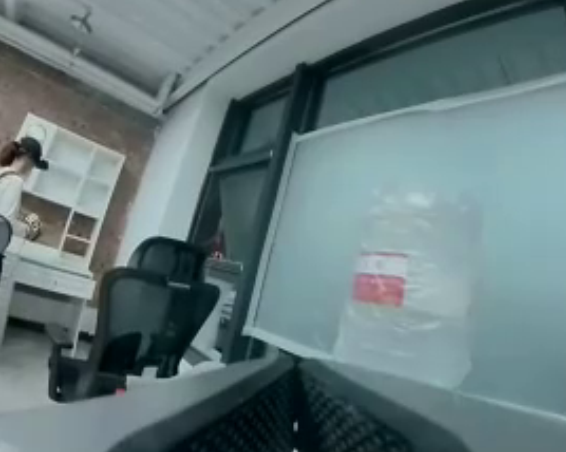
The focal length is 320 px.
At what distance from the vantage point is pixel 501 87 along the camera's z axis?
3.581ft

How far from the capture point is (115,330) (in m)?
1.087

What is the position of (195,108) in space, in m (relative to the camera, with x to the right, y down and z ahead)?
(-0.801, -1.052, 2.713)

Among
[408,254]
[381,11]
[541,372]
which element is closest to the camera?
[408,254]

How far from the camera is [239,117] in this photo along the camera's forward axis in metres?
2.817

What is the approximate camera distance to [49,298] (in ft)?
8.727

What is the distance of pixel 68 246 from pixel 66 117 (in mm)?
1285

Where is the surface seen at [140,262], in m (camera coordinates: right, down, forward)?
(-0.533, 0.142, 1.142)

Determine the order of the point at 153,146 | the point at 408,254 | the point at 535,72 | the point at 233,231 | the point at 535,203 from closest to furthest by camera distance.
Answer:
the point at 408,254 < the point at 535,203 < the point at 535,72 < the point at 233,231 < the point at 153,146

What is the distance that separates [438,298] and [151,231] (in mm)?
2418

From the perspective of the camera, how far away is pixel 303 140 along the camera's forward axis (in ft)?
6.474

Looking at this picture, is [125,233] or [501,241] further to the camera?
[125,233]

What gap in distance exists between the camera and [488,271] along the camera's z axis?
0.997 metres

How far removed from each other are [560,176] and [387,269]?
0.851 metres

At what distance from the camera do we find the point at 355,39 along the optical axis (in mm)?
1766

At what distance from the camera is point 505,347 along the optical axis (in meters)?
0.883

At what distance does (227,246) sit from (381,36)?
5.921 ft

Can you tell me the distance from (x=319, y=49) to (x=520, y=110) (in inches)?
54.09

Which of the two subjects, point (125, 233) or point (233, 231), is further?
point (125, 233)

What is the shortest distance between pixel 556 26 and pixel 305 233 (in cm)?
163.7

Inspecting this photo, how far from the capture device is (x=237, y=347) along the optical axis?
1769 millimetres

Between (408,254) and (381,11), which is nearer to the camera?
(408,254)

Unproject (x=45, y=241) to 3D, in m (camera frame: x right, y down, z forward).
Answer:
(-2.277, 0.183, 2.680)
